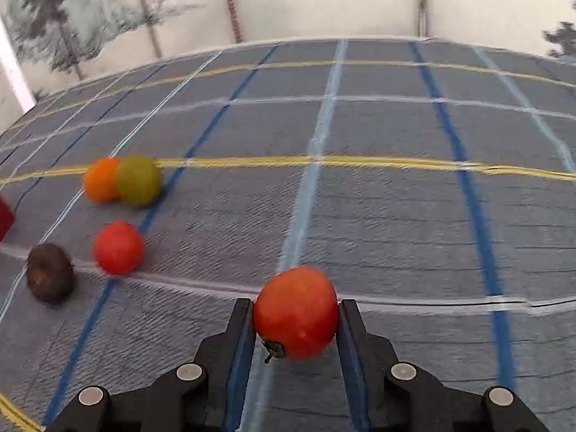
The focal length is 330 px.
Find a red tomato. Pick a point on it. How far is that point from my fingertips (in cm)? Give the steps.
Where the fingertips would meet: at (298, 317), depth: about 12.9 cm
Red tomato: at (296, 312), depth: about 10.1 cm
Forward = object depth - fingertip depth = 10.1 - 12.9 = -2.8 cm
Right of the fingertips: about -0.1 cm
Down from the fingertips: about -1.0 cm
Total distance = sqrt(forward^2 + right^2 + down^2) = sqrt((-2.8)^2 + (-0.1)^2 + (-1.0)^2) = 3.0 cm
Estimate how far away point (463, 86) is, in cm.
29.6
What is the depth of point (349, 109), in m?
0.279
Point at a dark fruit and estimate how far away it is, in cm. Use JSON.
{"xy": [50, 273], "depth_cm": 15.9}
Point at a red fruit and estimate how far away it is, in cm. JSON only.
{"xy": [118, 246], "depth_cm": 16.6}
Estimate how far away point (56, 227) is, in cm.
22.4
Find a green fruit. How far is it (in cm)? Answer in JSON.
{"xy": [139, 179], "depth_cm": 20.4}
